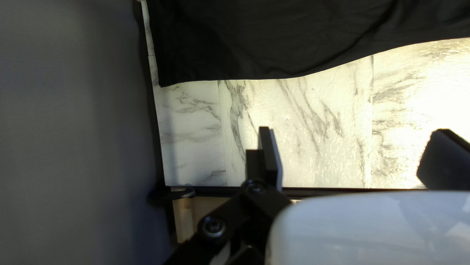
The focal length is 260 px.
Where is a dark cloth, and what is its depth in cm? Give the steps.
Location: (224, 40)
Endpoints: (154, 43), (415, 43)
Span in the image = 415 - 154 = 261 px
Real span ≈ 51.3 cm
Distance = focal length * real span / span in the image = 260 * 51.3 / 261 = 51.1 cm
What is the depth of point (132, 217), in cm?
57.6
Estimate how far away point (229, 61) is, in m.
0.552
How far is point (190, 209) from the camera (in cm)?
66.1
